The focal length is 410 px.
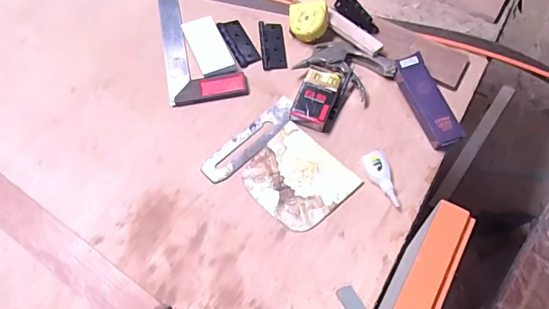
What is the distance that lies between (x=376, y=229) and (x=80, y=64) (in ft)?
1.800

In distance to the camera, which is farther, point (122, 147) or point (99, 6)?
point (99, 6)

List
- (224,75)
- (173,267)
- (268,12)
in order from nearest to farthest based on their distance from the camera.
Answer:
(173,267) < (224,75) < (268,12)

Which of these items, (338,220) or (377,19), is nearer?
(338,220)

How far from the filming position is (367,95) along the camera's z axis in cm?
67.8

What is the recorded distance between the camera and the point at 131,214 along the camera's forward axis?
0.582 metres

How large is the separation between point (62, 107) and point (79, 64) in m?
0.089

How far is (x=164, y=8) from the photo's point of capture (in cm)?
76.0

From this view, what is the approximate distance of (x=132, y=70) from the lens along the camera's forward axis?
0.698m

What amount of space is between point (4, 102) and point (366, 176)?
576 millimetres

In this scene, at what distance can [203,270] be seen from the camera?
1.797 ft

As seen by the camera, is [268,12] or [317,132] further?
[268,12]

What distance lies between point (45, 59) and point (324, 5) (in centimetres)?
47.8

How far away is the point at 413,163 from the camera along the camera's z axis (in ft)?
2.048

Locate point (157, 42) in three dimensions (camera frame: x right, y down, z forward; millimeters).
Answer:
(-204, -194, 721)

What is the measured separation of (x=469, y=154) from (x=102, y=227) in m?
1.448

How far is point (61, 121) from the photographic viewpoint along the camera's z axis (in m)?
0.647

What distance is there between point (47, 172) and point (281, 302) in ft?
1.266

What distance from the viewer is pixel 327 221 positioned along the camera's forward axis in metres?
0.583

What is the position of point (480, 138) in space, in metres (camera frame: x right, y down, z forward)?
(0.820, -0.062, 1.650)

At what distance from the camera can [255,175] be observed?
0.612 m

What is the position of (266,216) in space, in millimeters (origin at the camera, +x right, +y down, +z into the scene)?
(-11, 87, 583)

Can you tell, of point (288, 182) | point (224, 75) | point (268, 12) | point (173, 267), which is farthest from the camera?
point (268, 12)
